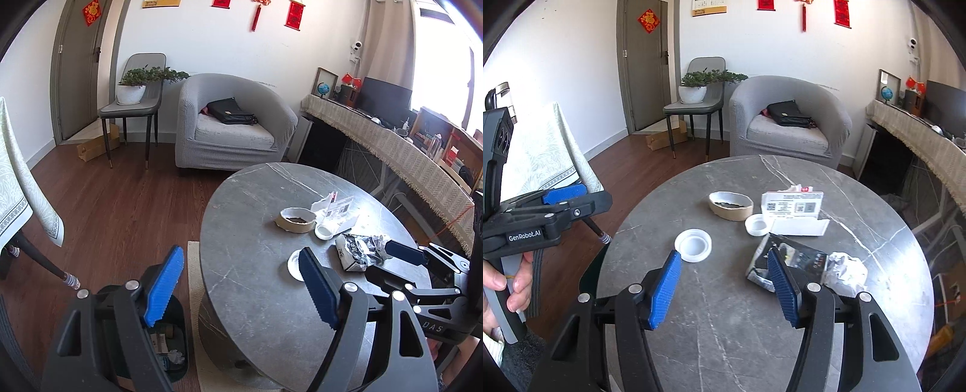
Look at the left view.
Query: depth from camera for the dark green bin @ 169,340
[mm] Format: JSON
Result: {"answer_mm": 450}
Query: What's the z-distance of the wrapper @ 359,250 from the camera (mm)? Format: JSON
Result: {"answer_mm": 210}
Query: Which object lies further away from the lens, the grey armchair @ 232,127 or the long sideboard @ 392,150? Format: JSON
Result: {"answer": "grey armchair"}
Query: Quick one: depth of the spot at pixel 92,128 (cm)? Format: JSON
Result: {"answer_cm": 160.6}
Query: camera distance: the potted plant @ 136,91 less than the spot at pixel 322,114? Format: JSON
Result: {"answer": true}
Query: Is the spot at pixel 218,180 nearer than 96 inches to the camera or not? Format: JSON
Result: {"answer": true}
